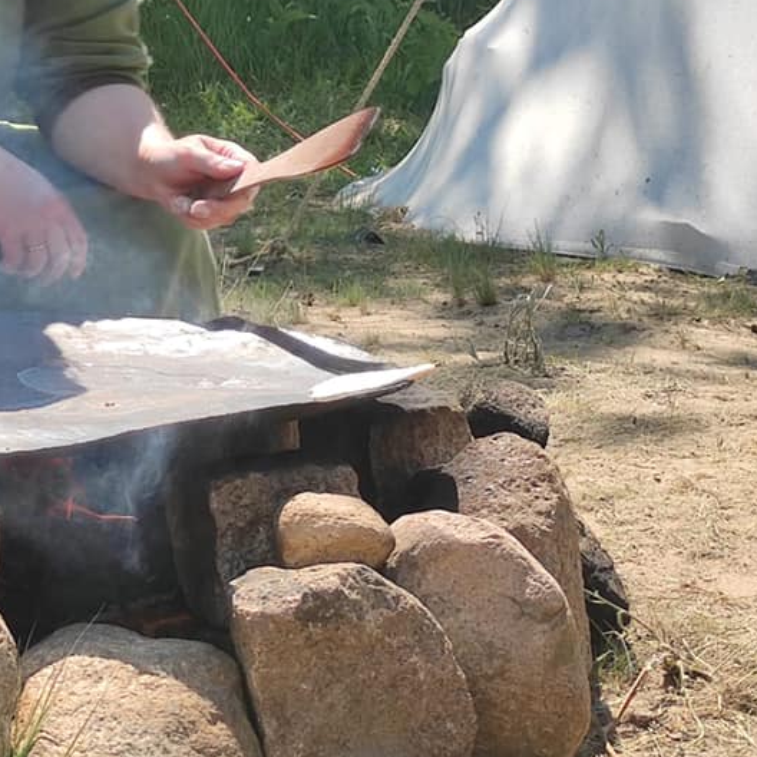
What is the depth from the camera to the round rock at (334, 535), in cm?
197.2
